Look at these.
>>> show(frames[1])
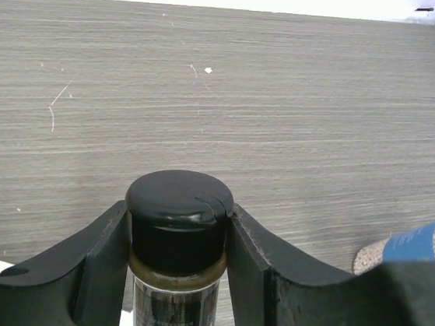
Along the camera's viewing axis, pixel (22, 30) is 34.7cm out.
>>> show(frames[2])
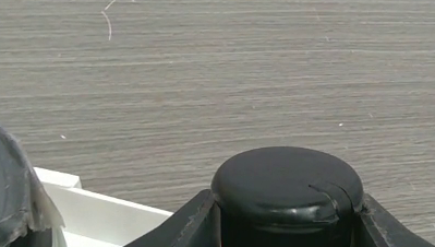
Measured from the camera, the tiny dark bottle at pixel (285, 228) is 11.1cm away.
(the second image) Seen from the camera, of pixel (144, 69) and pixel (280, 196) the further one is pixel (144, 69).
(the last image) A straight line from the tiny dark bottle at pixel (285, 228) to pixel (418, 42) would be 27.9cm long.
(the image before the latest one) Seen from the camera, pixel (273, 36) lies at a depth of 44.0cm.
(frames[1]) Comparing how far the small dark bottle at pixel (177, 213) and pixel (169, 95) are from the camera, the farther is pixel (169, 95).
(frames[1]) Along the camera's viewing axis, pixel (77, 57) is 35.0cm out.
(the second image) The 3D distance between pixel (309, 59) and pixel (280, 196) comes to 21.2cm.
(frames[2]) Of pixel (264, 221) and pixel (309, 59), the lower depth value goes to pixel (264, 221).
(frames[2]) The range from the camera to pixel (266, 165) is 13.3cm.
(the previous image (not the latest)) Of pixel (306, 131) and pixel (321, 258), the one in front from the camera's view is pixel (321, 258).
